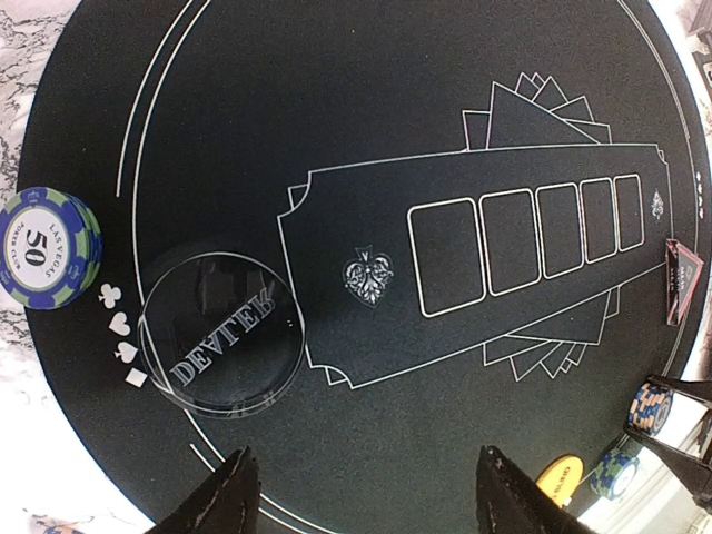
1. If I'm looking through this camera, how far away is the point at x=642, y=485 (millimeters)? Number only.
271
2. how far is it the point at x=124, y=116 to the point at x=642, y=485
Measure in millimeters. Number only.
493
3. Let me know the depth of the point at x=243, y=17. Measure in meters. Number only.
0.115
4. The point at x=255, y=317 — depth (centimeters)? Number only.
13.0
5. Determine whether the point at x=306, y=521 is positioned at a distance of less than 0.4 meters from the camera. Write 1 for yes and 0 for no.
1
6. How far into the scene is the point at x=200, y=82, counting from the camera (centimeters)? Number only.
11.5
